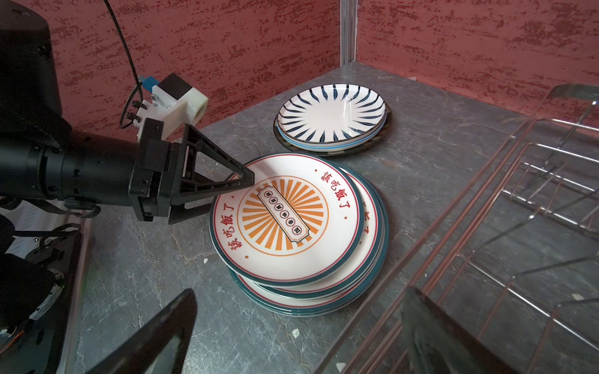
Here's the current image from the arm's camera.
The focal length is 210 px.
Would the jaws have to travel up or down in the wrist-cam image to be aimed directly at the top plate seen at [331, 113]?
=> up
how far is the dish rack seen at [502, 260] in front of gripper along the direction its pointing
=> 4 inches
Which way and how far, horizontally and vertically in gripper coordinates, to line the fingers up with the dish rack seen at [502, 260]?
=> right by 9 inches, then down by 3 inches
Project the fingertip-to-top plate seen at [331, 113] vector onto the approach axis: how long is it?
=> 14 inches
